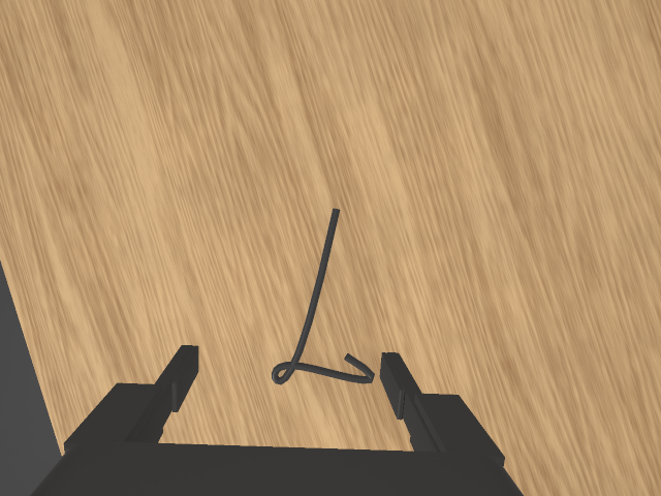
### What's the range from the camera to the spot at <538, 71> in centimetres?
25.4 cm or so.

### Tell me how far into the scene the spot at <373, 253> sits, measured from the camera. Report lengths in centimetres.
Close to 26.4 cm.

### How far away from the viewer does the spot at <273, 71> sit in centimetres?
26.3 cm.

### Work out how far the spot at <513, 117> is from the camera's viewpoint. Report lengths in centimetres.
Roughly 25.6 cm.

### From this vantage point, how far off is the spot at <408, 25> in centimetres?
Somewhere near 25.7 cm.

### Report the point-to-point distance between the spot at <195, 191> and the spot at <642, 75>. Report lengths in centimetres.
My estimate is 31.1 cm.

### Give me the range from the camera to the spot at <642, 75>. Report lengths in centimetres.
I'd say 25.1 cm.

